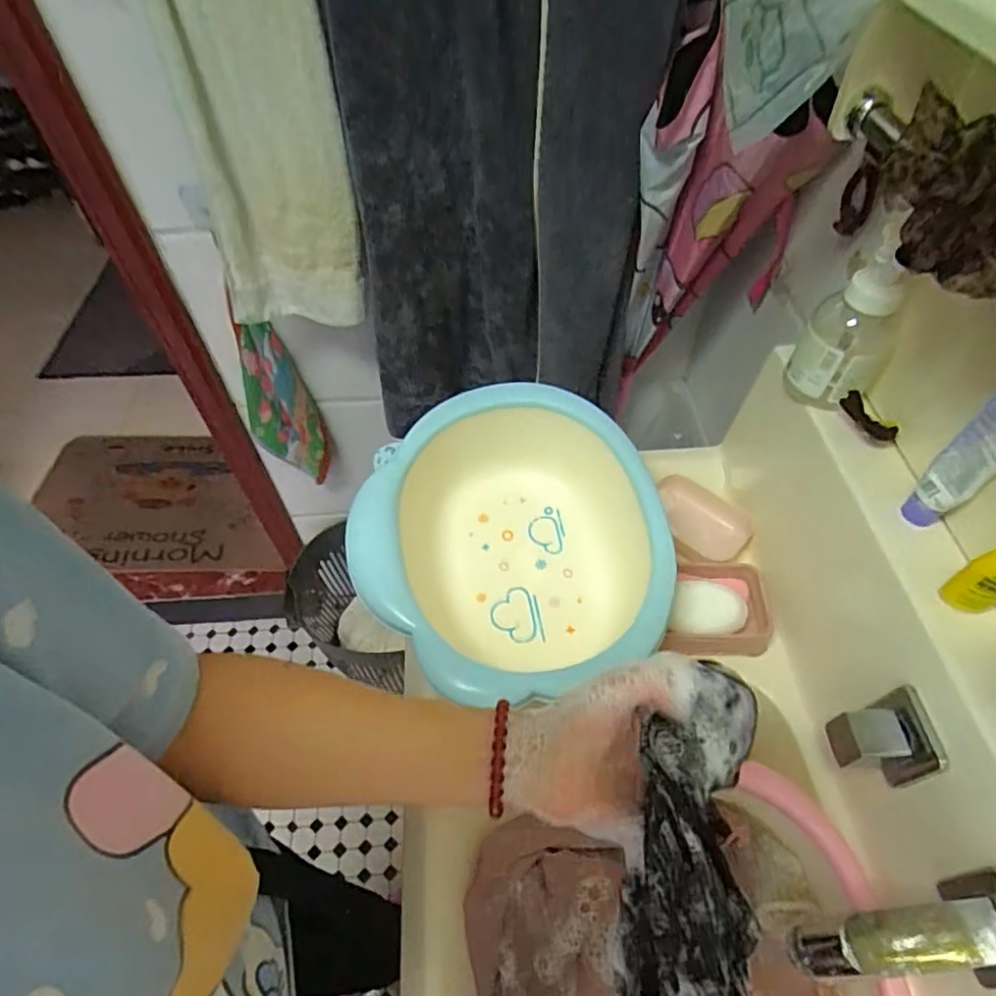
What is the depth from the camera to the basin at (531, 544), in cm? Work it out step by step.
Opposite edges: (345, 544), (674, 544)
Physical size across the line of sight ~ 32.4 cm
Size in pixels = 674 - 345 = 329 px
Focal length ~ 610 px
Depth = focal length * physical size / size in pixels = 610 * 32.4 / 329 = 60.1 cm
